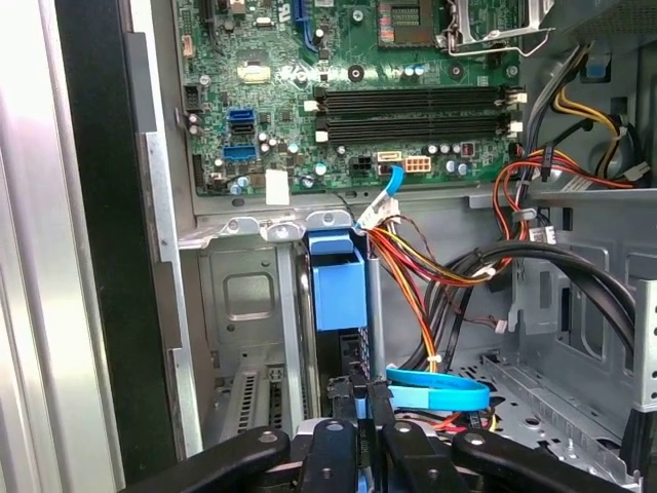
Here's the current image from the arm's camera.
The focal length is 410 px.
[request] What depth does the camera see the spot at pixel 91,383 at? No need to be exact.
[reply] approximately 0.31 m
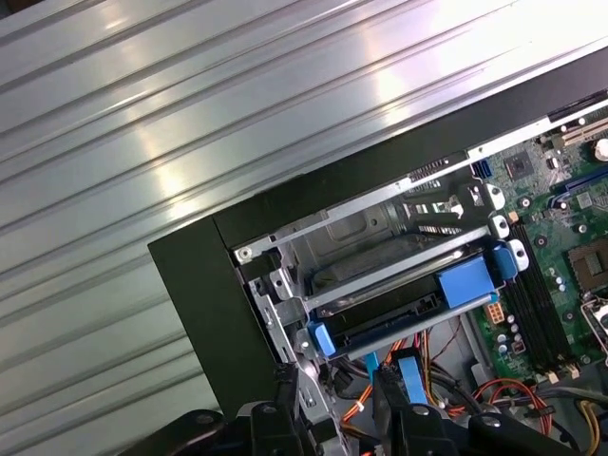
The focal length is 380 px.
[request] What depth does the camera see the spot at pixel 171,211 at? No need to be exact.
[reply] approximately 0.36 m
